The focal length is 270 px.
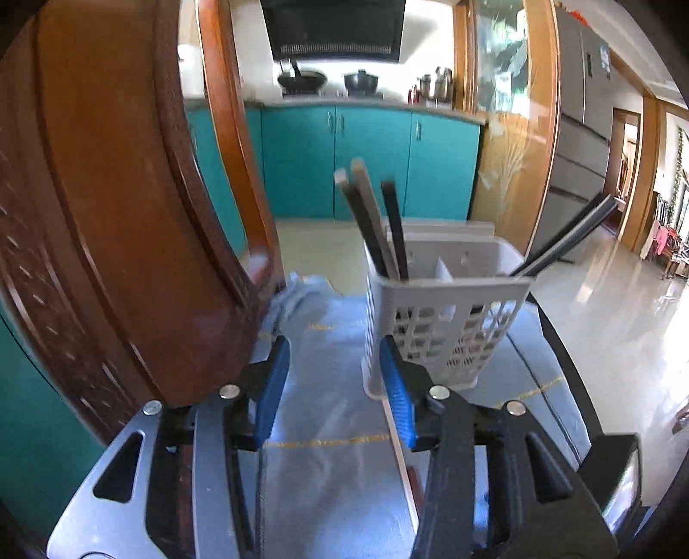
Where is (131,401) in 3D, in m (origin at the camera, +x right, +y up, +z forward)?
(-0.095, -0.058, 0.088)

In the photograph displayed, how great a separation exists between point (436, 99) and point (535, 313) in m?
1.701

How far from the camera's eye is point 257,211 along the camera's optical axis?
280mm

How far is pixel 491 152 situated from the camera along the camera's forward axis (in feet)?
3.802

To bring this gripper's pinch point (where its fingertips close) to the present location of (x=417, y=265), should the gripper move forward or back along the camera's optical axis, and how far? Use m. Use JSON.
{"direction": "forward", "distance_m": 0.091}

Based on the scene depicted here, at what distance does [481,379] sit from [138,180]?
361 millimetres

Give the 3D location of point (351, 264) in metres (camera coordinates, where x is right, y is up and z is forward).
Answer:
(0.088, 0.073, 1.302)

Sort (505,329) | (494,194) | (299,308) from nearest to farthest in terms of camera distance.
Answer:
(505,329), (299,308), (494,194)

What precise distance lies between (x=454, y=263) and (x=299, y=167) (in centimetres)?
136.4

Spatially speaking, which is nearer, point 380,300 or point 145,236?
point 145,236

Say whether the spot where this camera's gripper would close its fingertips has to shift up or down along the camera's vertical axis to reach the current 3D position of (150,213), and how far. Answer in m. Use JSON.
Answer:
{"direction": "up", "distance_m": 0.072}

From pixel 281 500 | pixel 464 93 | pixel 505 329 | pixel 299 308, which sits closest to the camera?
pixel 281 500

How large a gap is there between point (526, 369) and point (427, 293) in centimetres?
22.9

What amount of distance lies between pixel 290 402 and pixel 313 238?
131.1cm

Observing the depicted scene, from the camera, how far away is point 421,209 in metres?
1.514

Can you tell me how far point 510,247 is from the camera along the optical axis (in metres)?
0.204

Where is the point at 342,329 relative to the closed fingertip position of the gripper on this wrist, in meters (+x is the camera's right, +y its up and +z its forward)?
(0.011, -0.027, 0.192)

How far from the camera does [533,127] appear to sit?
74.3 cm

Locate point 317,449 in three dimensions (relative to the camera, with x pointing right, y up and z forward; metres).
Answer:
(-0.014, -0.152, 0.200)

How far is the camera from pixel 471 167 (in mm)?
1321

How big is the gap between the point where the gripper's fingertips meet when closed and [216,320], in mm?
102

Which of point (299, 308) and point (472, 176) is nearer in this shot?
point (299, 308)

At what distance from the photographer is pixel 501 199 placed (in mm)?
1116

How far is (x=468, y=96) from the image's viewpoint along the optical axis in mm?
1317

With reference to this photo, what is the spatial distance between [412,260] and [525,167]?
3.670 ft

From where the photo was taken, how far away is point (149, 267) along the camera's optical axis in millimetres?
119

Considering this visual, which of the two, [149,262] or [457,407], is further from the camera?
[149,262]
